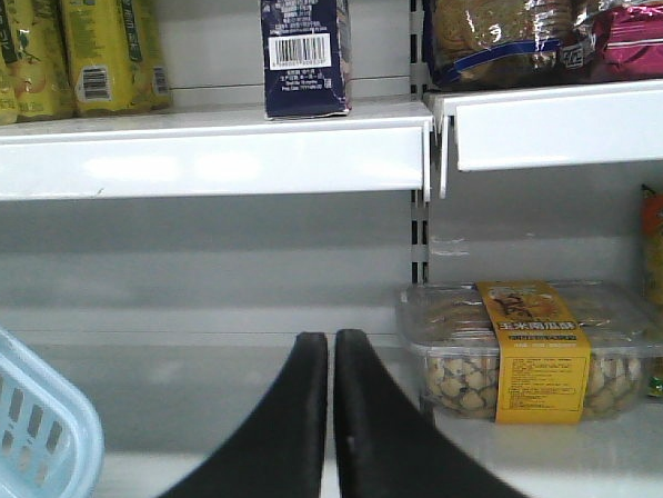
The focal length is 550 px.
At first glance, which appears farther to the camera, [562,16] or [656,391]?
[656,391]

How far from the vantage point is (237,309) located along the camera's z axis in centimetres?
67.8

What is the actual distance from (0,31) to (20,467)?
31.9 centimetres

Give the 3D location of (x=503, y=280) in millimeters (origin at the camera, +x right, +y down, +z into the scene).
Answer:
(193, 35, 620)

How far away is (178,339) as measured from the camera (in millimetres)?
701

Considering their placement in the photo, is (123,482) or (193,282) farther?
(193,282)

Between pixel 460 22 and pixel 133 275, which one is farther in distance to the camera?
pixel 133 275

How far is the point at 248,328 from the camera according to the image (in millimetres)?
684

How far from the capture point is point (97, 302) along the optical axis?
0.70 meters

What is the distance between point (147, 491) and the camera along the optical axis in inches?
18.42

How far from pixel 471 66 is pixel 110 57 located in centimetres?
31.2

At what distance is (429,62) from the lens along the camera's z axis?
0.50 metres

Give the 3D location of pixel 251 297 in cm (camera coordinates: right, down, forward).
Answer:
(-9.8, 5.9, 67.1)

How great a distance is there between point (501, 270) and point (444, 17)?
28.6 cm

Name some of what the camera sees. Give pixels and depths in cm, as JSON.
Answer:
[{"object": "basket", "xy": [22, 442], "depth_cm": 37.7}, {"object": "yellow label", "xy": [528, 358], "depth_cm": 47.4}]

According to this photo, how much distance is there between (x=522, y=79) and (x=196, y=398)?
450mm

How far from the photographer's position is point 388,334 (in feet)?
2.17

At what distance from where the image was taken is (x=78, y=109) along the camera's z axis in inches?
19.23
